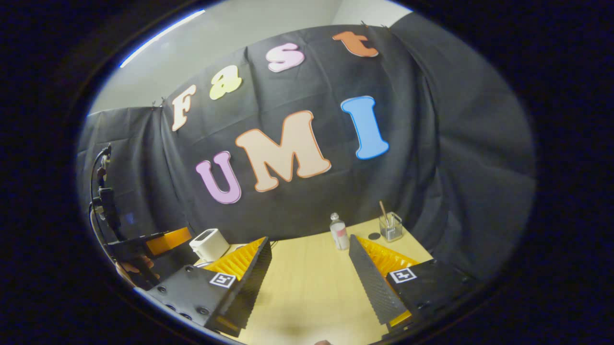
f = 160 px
Would you say the surface at [285, 268] sits under 200 mm away from the camera? Answer: no
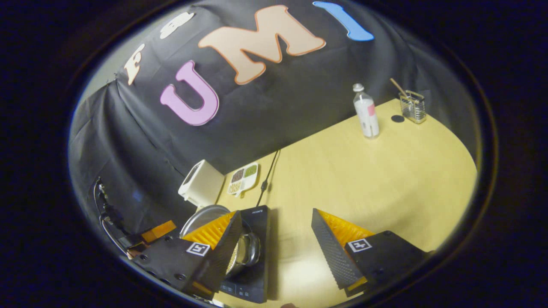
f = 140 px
Would you say the surface at [242, 206] sits under 1000 mm away from the camera? Answer: yes
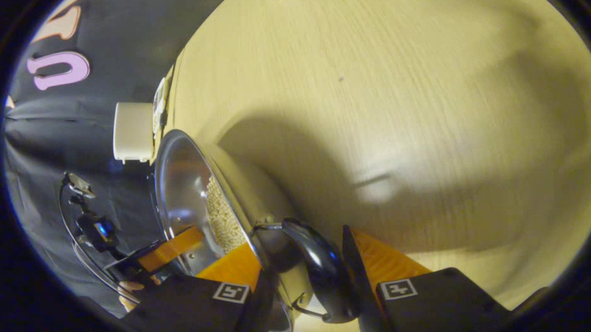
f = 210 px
Would you say the surface at [256, 243] sits under 200 mm away from the camera? Answer: yes
